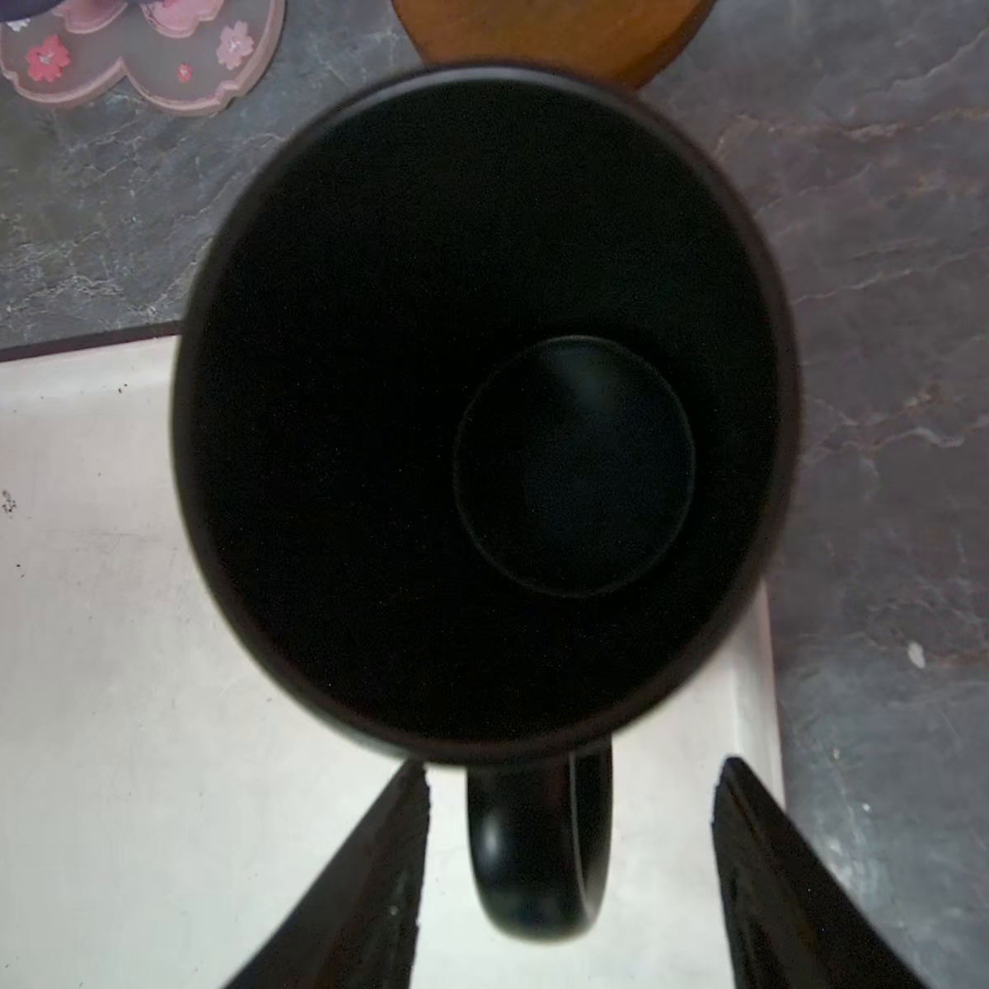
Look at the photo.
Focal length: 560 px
Depth to the black mug, please.
1. 0.160 m
2. 0.107 m
-> 1
Measure the width of the black mug from the image.
1. 0.079 m
2. 0.121 m
3. 0.052 m
-> 1
